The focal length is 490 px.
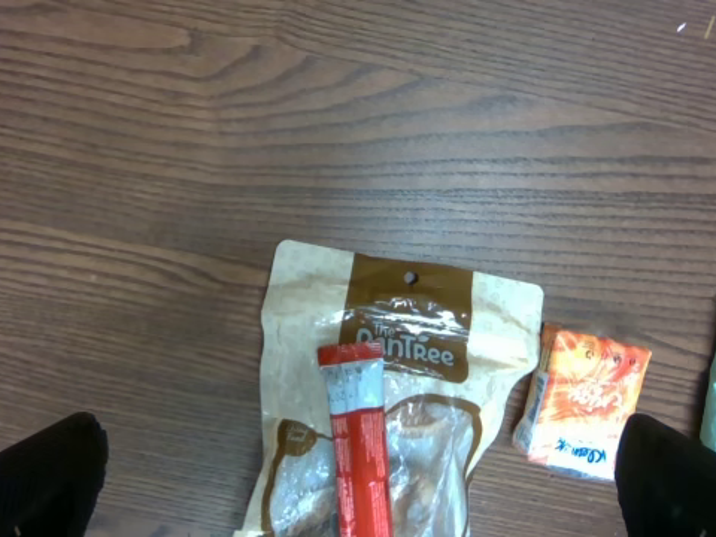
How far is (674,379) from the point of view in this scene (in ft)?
0.938

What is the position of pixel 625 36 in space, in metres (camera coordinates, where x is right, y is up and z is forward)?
(0.151, 0.131, 0.272)

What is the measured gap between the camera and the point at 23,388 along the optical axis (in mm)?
276

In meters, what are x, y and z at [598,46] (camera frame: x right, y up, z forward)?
(0.136, 0.125, 0.272)

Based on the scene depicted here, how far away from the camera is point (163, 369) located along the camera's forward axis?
0.277m

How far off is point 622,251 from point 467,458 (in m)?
0.149

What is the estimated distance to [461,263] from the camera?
27.8 cm

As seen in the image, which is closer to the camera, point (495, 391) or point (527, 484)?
point (495, 391)

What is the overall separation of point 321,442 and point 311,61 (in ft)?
0.687

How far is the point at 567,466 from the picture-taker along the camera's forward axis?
0.855ft

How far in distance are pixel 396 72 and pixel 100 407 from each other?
25.5 cm

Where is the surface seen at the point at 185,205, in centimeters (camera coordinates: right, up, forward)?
(-9.7, 3.6, 27.2)

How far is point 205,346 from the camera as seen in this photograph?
277 millimetres

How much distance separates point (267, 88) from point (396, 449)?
0.210 m

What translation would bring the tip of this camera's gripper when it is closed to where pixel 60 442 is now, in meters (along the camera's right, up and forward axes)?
(-0.049, 0.005, -0.014)

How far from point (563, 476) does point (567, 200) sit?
16.4 cm

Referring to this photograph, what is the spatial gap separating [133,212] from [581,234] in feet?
0.837

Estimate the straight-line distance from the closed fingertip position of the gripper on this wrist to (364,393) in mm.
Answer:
153

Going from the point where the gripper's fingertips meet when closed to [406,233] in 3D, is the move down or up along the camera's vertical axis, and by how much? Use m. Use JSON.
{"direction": "up", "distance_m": 0.054}

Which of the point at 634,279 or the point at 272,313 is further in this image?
the point at 634,279

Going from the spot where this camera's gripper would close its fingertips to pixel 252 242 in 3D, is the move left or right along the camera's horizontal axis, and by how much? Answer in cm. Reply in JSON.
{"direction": "left", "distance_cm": 5.8}

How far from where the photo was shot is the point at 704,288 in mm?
283

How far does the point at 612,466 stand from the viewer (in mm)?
89

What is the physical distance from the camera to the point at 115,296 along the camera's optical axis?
0.899 ft
